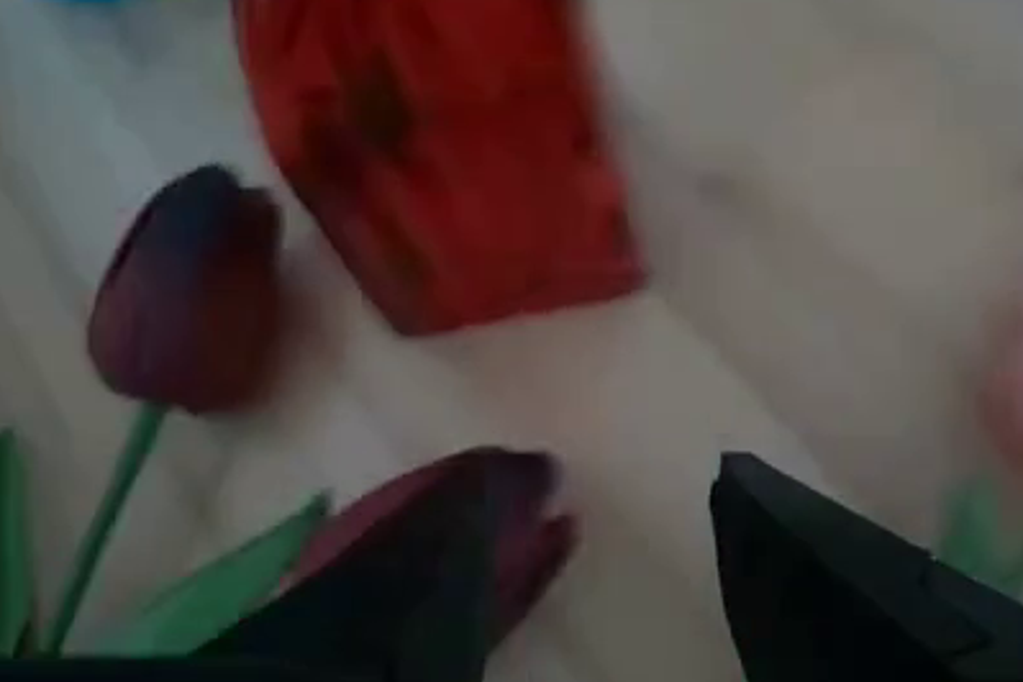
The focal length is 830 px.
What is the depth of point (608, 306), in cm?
16.1
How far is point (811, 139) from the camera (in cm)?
16.3
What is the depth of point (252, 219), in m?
0.160
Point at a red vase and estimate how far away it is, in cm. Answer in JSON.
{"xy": [437, 111], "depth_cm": 11.1}
